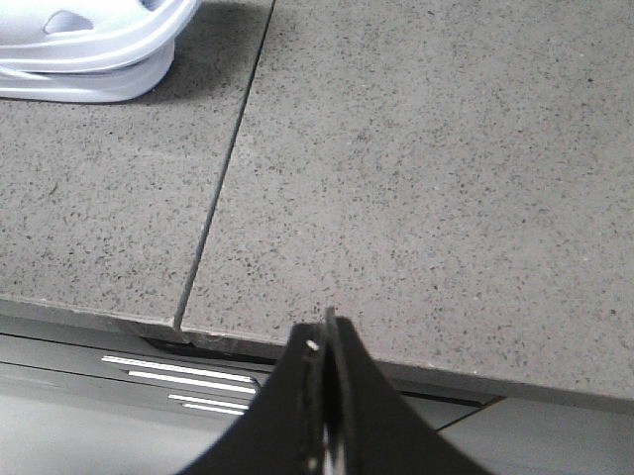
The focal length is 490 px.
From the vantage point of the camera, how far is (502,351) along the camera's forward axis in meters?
0.255

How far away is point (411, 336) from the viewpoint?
260 mm

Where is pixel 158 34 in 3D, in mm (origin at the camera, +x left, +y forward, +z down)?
(91, 286, -112)

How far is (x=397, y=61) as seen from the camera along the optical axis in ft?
1.167

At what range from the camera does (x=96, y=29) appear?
28.6 centimetres

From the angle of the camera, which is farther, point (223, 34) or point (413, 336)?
point (223, 34)

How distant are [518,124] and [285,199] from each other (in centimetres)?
16.4

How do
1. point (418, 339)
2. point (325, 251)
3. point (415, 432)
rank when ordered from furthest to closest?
point (325, 251) > point (418, 339) > point (415, 432)

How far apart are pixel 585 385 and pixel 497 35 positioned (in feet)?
0.830

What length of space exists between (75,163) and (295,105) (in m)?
0.149

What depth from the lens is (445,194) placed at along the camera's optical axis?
0.301 m

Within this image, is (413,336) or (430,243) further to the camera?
(430,243)

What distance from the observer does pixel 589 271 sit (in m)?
0.275

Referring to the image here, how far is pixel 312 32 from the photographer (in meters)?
0.372

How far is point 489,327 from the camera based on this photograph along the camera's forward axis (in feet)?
0.858

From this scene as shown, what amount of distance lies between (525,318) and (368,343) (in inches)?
3.38

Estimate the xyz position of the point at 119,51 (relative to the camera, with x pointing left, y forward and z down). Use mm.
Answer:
(116, 292, -104)
